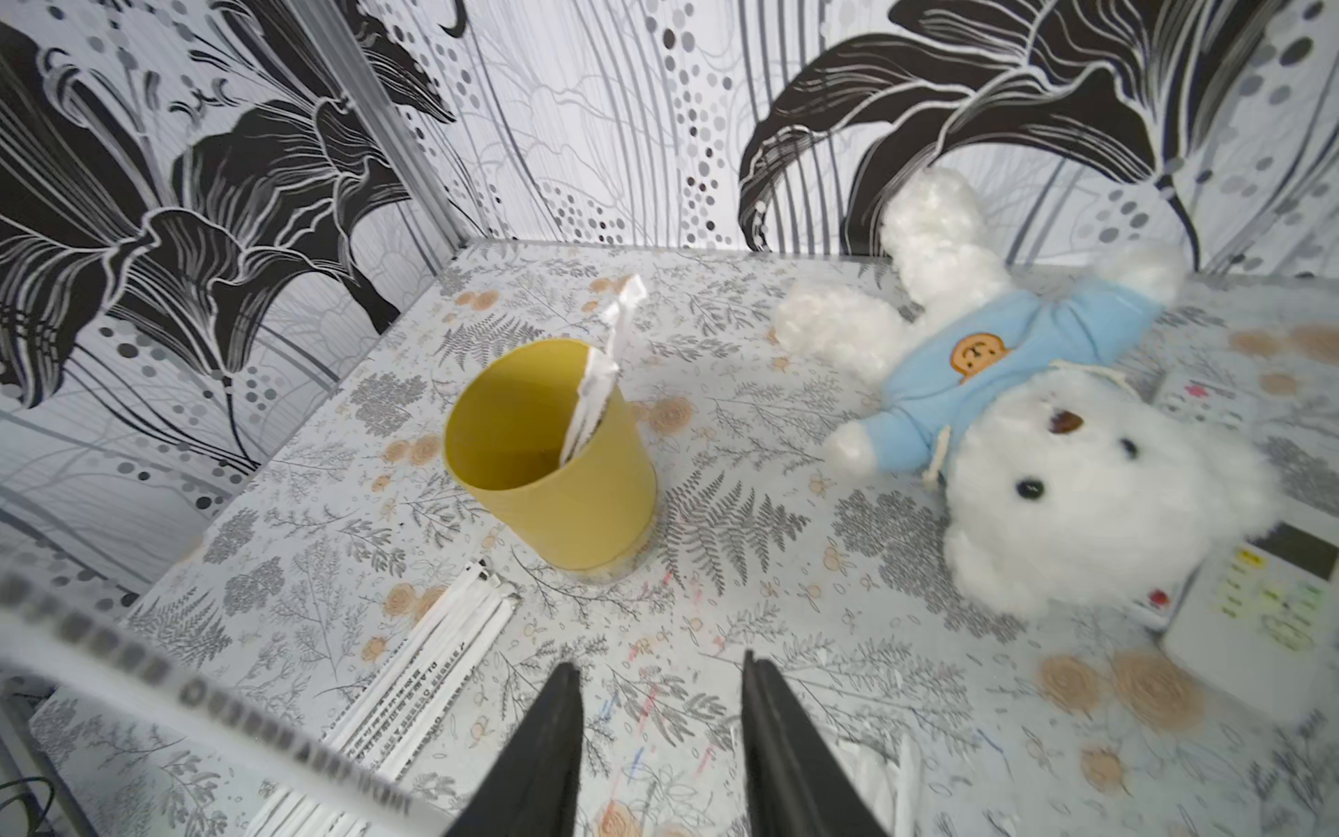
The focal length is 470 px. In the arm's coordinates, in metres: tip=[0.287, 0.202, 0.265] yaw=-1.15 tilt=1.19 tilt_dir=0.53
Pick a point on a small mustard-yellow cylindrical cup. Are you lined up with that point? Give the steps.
Small mustard-yellow cylindrical cup: pixel (579, 510)
Where the gripper would land if lowered straight down: (770, 798)
Offset right in the image ≈ -0.089 m
Offset up in the image ≈ 0.123 m
Image right, in the arm's axes = (cos(yaw), sin(yaw)) = (cos(-1.15), sin(-1.15)) = (0.408, -0.913)
Image up, in the arm's axes = (-sin(yaw), cos(yaw)) = (0.913, 0.408)
Move = offset right × image right + offset up × image up = -0.089 × (0.408, -0.913) + 0.123 × (0.913, 0.408) = (0.076, 0.131) m
Target = tip + move = (0.287, 0.202) + (0.076, 0.131) = (0.363, 0.333) m
Distance to move = √(0.076² + 0.131²) = 0.151 m
Lined up (within 0.02 m)? 0.151 ≥ 0.02, so no
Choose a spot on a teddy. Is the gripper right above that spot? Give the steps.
Teddy: pixel (1095, 495)
Where the gripper would land if lowered straight down: (770, 798)
Offset right in the image ≈ 0.188 m
Offset up in the image ≈ 0.109 m
Image right, in the arm's axes = (cos(yaw), sin(yaw)) = (cos(-1.15), sin(-1.15)) = (0.408, -0.913)
Image up, in the arm's axes = (-sin(yaw), cos(yaw)) = (0.913, 0.408)
Move = offset right × image right + offset up × image up = 0.188 × (0.408, -0.913) + 0.109 × (0.913, 0.408) = (0.176, -0.127) m
Target = tip + move = (0.287, 0.202) + (0.176, -0.127) = (0.463, 0.075) m
Distance to move = √(0.176² + (-0.127)²) = 0.217 m
Lined up (within 0.02 m)? 0.217 ≥ 0.02, so no
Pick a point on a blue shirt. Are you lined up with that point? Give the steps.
Blue shirt: pixel (1006, 341)
Where the gripper would land if lowered straight down: (770, 798)
Offset right in the image ≈ 0.188 m
Offset up in the image ≈ 0.212 m
Image right, in the arm's axes = (cos(yaw), sin(yaw)) = (cos(-1.15), sin(-1.15)) = (0.408, -0.913)
Image up, in the arm's axes = (-sin(yaw), cos(yaw)) = (0.913, 0.408)
Move = offset right × image right + offset up × image up = 0.188 × (0.408, -0.913) + 0.212 × (0.913, 0.408) = (0.270, -0.085) m
Target = tip + move = (0.287, 0.202) + (0.270, -0.085) = (0.557, 0.117) m
Distance to move = √(0.270² + (-0.085)²) = 0.283 m
Lined up (within 0.02 m)? 0.283 ≥ 0.02, so no
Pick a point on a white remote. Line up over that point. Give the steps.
White remote: pixel (1192, 399)
Where the gripper would land if lowered straight down: (770, 798)
Offset right in the image ≈ 0.321 m
Offset up in the image ≈ 0.204 m
Image right, in the arm's axes = (cos(yaw), sin(yaw)) = (cos(-1.15), sin(-1.15)) = (0.408, -0.913)
Image up, in the arm's axes = (-sin(yaw), cos(yaw)) = (0.913, 0.408)
Move = offset right × image right + offset up × image up = 0.321 × (0.408, -0.913) + 0.204 × (0.913, 0.408) = (0.317, -0.210) m
Target = tip + move = (0.287, 0.202) + (0.317, -0.210) = (0.604, -0.008) m
Distance to move = √(0.317² + (-0.210)²) = 0.380 m
Lined up already (within 0.02 m)? 0.380 ≥ 0.02, so no
